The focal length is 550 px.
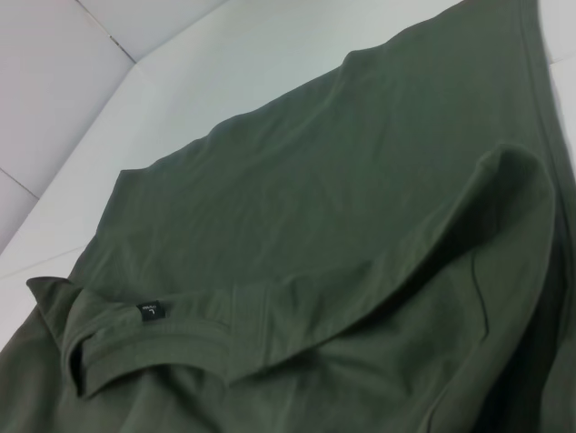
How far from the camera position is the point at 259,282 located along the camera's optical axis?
0.397 metres

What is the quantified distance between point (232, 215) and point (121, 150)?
0.434m

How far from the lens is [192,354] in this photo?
1.254 feet

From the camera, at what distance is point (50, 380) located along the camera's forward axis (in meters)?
0.496

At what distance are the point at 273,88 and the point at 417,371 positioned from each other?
17.30 inches

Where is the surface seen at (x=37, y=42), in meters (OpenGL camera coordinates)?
(-0.484, 0.337, -1.080)

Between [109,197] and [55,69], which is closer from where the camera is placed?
[109,197]

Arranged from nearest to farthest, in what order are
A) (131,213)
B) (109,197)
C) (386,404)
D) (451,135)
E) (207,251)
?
(386,404) → (451,135) → (207,251) → (131,213) → (109,197)

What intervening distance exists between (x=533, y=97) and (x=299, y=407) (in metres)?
0.240

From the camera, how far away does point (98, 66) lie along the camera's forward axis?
46.22 inches

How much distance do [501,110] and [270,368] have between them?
22.3 centimetres

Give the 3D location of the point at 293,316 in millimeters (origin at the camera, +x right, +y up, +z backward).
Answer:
(4, -63, -350)

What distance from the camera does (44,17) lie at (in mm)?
1102

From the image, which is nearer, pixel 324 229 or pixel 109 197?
pixel 324 229

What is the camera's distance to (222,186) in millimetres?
545

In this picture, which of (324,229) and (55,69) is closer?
(324,229)

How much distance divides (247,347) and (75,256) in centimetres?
39.6

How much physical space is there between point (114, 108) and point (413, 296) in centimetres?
90.9

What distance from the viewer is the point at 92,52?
117.0 cm

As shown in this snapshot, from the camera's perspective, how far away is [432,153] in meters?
0.377

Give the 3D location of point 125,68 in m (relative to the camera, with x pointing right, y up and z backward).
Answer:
(-0.355, 0.324, -1.220)

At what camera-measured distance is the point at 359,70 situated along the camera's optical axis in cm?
52.6

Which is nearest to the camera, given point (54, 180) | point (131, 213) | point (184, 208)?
point (184, 208)
